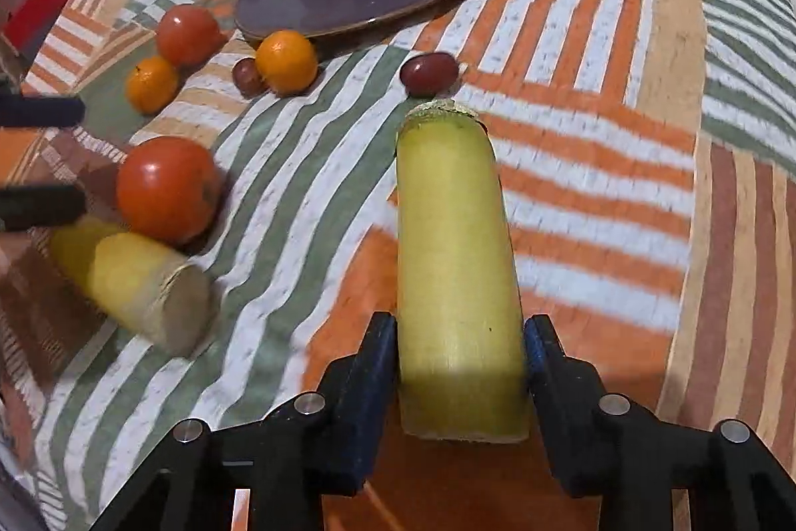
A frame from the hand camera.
### How much jaw opening does the yellow-green fruit at (460, 301) require?
3.4 centimetres.

### camera to the yellow-green fruit at (460, 301) distance pls
10.9 centimetres.

